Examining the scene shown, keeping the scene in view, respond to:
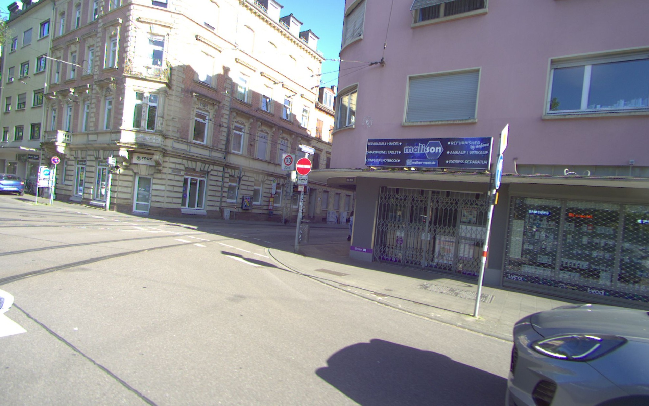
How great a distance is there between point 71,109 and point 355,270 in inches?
1064

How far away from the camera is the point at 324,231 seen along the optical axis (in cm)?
2525

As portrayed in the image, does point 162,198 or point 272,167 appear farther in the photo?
point 272,167

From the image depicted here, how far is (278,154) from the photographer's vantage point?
29125 mm

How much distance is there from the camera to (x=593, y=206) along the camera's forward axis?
27.7 ft

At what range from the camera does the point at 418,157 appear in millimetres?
9422

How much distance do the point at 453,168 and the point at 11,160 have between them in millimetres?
38875

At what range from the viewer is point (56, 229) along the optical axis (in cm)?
1014

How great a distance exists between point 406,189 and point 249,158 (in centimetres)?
1795

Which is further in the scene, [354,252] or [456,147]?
[354,252]

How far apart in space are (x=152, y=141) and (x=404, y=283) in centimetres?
1760

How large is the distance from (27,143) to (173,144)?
1785cm

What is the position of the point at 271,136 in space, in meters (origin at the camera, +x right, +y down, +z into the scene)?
(-4.59, -6.12, 28.17)

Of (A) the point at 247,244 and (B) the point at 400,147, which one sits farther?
(A) the point at 247,244

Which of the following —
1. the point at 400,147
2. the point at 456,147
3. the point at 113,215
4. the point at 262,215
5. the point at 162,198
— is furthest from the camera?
the point at 262,215

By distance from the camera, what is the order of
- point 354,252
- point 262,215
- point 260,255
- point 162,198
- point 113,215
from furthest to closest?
point 262,215, point 162,198, point 113,215, point 354,252, point 260,255

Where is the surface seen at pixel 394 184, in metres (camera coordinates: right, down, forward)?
(2.29, -0.89, 11.15)

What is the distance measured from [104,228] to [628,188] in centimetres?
1560

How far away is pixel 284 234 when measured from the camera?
18385 millimetres

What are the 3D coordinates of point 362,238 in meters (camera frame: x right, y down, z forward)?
(1.29, 0.89, 11.71)

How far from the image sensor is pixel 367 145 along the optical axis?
38.7 feet

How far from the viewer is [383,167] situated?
10.0 m

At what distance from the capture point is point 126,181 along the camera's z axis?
20.4 meters
